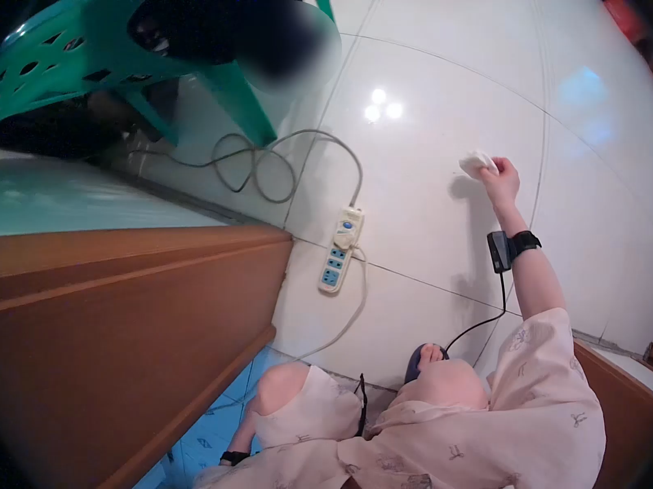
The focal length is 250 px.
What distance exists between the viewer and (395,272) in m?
0.564

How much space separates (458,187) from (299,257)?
0.406 metres

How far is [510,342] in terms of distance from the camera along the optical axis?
10.18 inches

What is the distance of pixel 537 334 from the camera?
223 mm

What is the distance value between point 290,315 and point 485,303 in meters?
0.490

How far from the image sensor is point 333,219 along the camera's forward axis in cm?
56.0

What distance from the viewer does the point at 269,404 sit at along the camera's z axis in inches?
10.48

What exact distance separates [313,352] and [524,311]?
1.601ft

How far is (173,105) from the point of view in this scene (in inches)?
23.24

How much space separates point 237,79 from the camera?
1.242ft

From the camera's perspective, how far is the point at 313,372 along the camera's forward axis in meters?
0.290

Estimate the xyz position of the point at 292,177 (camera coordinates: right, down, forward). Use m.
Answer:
(-0.079, -0.157, 0.575)

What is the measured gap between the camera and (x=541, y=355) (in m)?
0.180

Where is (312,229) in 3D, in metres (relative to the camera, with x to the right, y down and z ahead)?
(-0.032, -0.034, 0.574)

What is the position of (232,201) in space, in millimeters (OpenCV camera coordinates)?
(-239, -108, 599)
